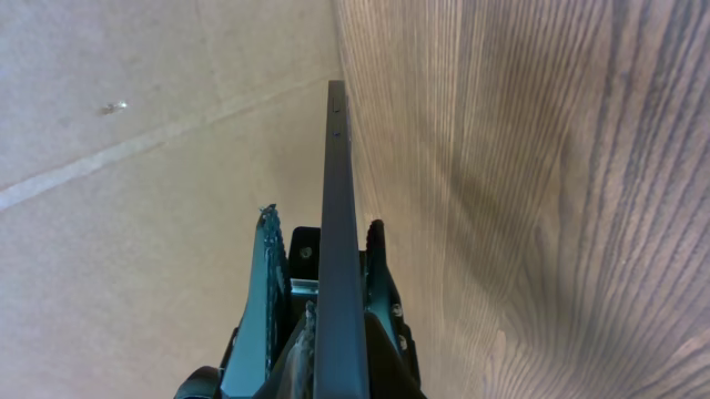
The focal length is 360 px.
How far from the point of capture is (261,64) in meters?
0.359

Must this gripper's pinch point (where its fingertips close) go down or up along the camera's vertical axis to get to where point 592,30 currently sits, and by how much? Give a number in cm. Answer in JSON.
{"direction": "up", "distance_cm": 12.9}

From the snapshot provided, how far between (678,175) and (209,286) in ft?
1.538

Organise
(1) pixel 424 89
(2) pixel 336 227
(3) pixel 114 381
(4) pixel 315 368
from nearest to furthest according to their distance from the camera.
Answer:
(4) pixel 315 368 < (2) pixel 336 227 < (1) pixel 424 89 < (3) pixel 114 381

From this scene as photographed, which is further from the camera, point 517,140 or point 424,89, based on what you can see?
point 424,89

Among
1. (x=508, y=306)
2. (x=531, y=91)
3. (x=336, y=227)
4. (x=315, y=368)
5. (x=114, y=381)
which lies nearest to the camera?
(x=315, y=368)

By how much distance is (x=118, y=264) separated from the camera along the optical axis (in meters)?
0.373

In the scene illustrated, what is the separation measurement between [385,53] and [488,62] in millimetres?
114

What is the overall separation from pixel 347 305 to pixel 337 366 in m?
0.012

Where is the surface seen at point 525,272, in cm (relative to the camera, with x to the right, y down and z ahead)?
(16.7, 7.2, 34.6)

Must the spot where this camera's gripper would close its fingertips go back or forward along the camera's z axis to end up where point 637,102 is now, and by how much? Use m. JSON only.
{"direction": "forward", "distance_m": 0.106}

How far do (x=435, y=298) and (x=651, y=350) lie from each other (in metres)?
0.281

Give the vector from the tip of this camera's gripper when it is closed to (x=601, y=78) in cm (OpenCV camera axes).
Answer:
(14.6, -10.5, 11.4)

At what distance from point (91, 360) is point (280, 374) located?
48.0cm

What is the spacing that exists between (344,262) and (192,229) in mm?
369

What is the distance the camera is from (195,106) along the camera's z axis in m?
0.342

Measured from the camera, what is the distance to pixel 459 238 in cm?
40.6

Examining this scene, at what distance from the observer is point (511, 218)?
1.066 ft

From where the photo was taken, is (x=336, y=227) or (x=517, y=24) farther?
(x=517, y=24)

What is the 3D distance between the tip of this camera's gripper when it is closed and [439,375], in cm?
69.0

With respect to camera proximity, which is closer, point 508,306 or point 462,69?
point 462,69

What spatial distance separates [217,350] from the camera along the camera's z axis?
0.536 m

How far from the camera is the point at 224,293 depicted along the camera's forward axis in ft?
1.597

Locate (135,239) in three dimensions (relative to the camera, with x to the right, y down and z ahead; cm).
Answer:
(-22.4, 4.4, 37.1)

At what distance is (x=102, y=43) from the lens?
276 mm

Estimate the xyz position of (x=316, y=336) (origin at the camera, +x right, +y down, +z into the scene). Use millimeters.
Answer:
(-7, 28, 74)

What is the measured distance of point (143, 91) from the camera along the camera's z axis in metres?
0.309
